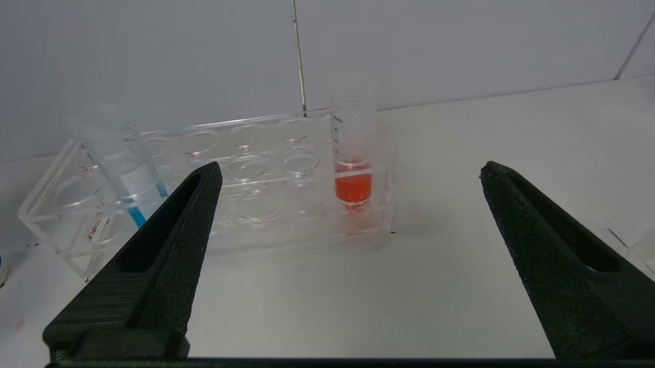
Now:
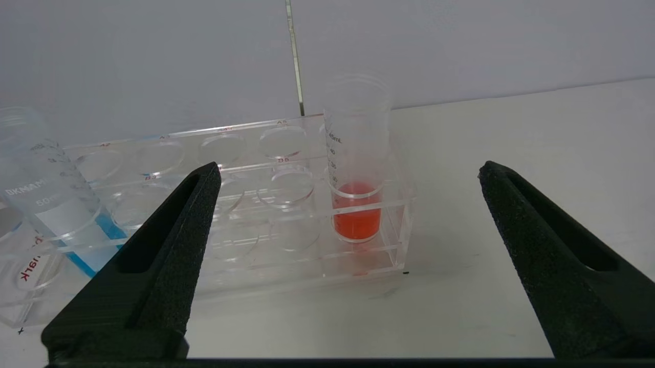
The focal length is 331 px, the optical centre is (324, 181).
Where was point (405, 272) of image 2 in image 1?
[392, 231]
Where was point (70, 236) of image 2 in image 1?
[136, 196]
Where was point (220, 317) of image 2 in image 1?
[244, 271]
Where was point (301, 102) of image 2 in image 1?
[303, 103]
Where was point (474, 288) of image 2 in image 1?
[447, 244]
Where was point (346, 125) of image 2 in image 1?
[345, 109]
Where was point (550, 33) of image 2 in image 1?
[509, 46]
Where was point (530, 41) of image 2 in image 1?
[493, 52]
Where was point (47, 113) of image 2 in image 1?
[87, 115]
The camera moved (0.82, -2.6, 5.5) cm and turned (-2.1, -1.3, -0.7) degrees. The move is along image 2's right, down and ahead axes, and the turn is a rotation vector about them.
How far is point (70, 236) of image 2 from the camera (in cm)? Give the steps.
In image 1: (136, 196)
Lens distortion: small
Corrected for the turn = (136, 196) rotated by (2.1, 1.3, 0.7) degrees = (146, 182)
Parallax in x = 146 - 70 = 76 px
Pixels from centre = 146 - 324 = -178 px
Depth = (focal length * move right - pixels from centre * move ahead) / parallax = (331 * 0.82 - (-178) * 5.5) / 76 = (271.42 - (-979)) / 76 = 1250.42 / 76 = 16.5 cm
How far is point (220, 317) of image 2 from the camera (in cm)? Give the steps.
In image 1: (244, 271)
Lens distortion: small
Corrected for the turn = (244, 271) rotated by (2.1, 1.3, 0.7) degrees = (252, 257)
Parallax in y = 257 - 317 = -60 px
Pixels from centre = 257 - 181 = 76 px
Depth = (focal length * move down - pixels from centre * move ahead) / parallax = (331 * (-2.6) - 76 * 5.5) / (-60) = (-860.6 - 418) / (-60) = -1278.6 / (-60) = 21.3 cm
